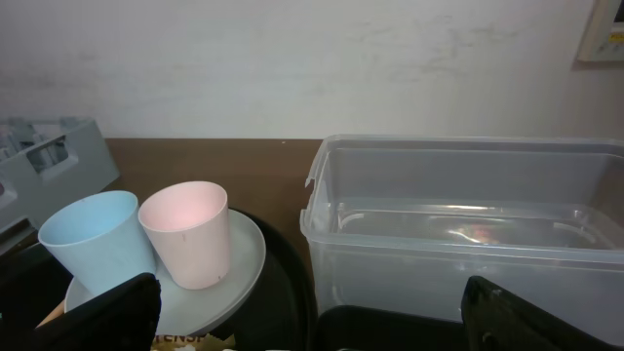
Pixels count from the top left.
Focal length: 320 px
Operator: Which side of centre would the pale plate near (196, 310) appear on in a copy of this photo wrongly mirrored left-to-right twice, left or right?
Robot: Left
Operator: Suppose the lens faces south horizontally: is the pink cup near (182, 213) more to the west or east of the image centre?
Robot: East
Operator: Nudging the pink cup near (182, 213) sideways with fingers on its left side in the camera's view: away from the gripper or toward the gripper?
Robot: Toward the gripper
